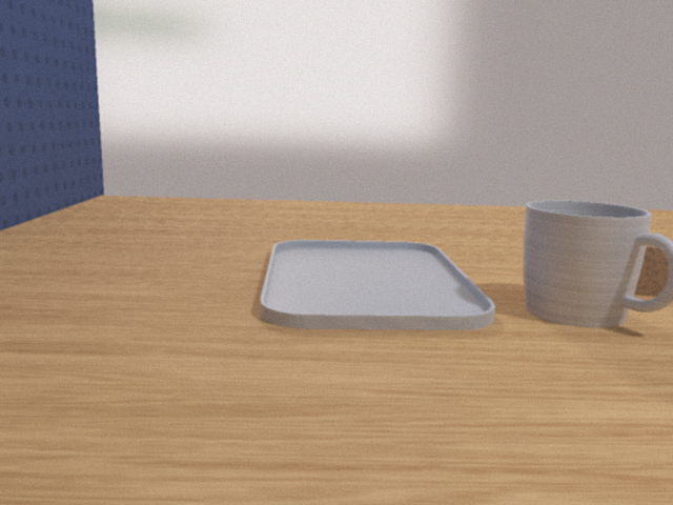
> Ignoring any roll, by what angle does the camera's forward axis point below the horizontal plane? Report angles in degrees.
13
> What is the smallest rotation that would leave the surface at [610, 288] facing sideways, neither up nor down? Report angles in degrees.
7
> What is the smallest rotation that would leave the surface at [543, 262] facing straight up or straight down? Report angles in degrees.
85
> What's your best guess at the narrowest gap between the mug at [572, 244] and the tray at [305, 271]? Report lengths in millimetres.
33
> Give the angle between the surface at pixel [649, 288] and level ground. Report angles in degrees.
90
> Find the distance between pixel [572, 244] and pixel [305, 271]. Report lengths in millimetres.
267
